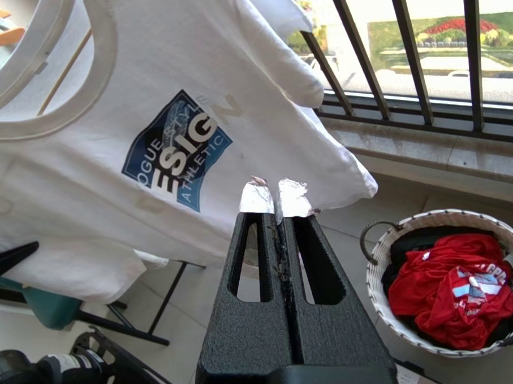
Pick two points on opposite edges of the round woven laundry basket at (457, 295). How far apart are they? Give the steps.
Actual size ≈ 35.4 cm
Edges: (443, 209), (467, 357)
Size in the image = √((467 − 443)² + (357 − 209)²) = 150 px
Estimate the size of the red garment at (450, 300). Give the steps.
Actual size ≈ 28.4 cm
Edges: (429, 335), (490, 236)
Size in the image = √((490 − 429)² + (335 − 236)²) = 116 px
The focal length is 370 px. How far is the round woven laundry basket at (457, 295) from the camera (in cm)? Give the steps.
Distance from the camera = focal length × actual size / size in the image = 370 × 35.4 / 150 = 87.3 cm
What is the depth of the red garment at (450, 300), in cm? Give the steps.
Distance from the camera = focal length × actual size / size in the image = 370 × 28.4 / 116 = 90.6 cm
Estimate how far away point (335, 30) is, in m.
1.006
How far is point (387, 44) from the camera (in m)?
0.980
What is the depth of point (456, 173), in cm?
106.0
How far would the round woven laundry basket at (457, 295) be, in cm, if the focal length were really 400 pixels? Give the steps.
Distance from the camera = focal length × actual size / size in the image = 400 × 35.4 / 150 = 94.4 cm
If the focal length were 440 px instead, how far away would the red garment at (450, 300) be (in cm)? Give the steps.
Distance from the camera = focal length × actual size / size in the image = 440 × 28.4 / 116 = 107.7 cm
